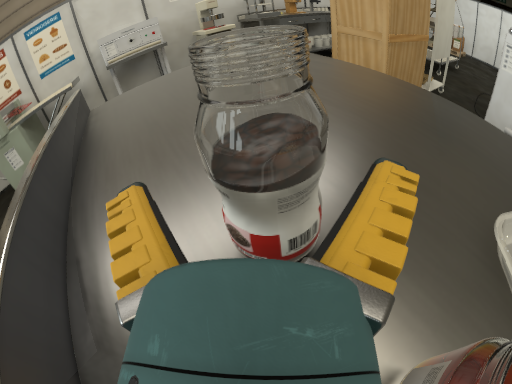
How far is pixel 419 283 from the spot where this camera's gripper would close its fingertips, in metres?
0.155

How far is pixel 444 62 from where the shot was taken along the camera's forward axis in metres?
2.898

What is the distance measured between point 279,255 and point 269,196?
0.063 meters

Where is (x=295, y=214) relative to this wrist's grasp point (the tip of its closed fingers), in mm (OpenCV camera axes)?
(24, 13, 28)

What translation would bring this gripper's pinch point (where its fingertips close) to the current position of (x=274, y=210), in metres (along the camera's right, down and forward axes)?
(0.010, 0.010, 0.019)

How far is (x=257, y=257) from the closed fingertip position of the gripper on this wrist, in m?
0.075

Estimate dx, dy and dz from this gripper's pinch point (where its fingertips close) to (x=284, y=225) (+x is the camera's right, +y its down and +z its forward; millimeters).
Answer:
(17, 21, 30)

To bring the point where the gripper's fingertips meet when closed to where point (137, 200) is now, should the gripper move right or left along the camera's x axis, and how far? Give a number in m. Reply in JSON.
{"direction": "left", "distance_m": 0.055}

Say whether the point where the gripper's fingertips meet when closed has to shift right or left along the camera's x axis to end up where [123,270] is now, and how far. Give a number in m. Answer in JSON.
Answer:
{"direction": "left", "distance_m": 0.045}

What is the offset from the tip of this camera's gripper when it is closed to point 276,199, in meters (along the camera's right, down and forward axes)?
(0.010, 0.003, 0.009)

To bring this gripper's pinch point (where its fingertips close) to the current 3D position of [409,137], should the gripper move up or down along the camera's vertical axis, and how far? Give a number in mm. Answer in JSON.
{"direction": "up", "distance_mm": 80}

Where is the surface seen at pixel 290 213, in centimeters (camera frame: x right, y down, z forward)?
(2.1, 1.3, 14.3)

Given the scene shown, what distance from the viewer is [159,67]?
303.1 centimetres

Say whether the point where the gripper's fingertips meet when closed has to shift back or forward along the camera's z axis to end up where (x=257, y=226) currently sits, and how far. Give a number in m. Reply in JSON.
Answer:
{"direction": "forward", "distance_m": 0.032}

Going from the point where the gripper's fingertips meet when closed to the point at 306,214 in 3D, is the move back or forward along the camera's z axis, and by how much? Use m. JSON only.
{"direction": "forward", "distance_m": 0.034}

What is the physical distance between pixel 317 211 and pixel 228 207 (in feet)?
0.204

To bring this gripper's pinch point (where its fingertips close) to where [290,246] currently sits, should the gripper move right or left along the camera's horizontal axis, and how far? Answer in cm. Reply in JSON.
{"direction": "right", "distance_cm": 2.3}

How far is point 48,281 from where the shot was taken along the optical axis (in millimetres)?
162

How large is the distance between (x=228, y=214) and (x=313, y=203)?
0.194ft

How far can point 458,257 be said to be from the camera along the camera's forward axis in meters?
0.154
